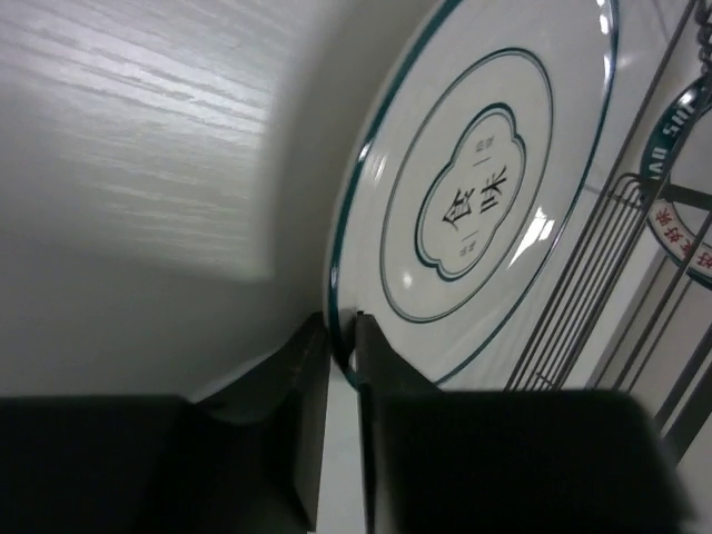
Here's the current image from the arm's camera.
- Could you estimate how far the spot at (606, 315) is from the camera in centimetres? Answer in JSON.
- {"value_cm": 50.9}
- Please report the distance between the lens and the spot at (75, 317). (in centimetres) Answer in JSON.
- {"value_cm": 8.3}
- depth from camera for the spot at (656, 109)
(in centimetres) Answer in JSON.
- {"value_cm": 30.8}
- How far would I have to move to get from the spot at (175, 57) to the spot at (564, 398) in a straight line in centimetres? Answer in JSON.
- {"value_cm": 7.9}
